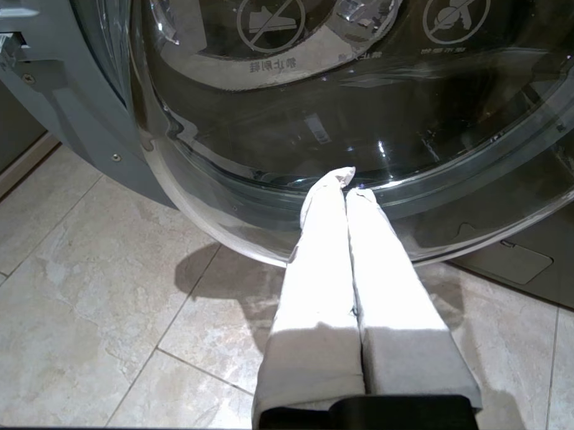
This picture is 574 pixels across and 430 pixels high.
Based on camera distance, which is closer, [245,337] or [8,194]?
[245,337]

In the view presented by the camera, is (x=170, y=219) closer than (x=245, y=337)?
No

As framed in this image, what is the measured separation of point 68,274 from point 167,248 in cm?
20.7

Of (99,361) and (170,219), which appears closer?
(99,361)

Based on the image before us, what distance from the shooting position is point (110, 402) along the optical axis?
0.717m

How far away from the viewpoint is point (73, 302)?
0.824 m

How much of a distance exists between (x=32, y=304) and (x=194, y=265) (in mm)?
326

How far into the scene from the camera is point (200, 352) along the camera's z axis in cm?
76.0

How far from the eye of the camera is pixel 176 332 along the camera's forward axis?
30.76 inches

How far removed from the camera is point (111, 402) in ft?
2.348

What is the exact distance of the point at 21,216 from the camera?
3.102 ft

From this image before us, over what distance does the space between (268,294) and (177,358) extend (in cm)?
20.8

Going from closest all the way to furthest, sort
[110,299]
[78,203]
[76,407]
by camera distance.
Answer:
[76,407]
[110,299]
[78,203]

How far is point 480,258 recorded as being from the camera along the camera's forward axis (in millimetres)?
790

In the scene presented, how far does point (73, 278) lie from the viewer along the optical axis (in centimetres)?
85.4

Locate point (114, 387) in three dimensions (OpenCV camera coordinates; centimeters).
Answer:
(-30.8, 31.0, 73.0)

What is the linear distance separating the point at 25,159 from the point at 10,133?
0.225 feet

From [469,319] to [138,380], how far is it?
64.4 cm

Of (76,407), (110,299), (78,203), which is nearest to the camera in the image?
(76,407)

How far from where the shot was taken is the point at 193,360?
29.60 inches

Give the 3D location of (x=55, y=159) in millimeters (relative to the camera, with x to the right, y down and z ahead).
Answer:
(-579, -139, 1038)

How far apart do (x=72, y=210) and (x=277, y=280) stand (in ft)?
1.668

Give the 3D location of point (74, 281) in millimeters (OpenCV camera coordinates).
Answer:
(-437, 137, 850)
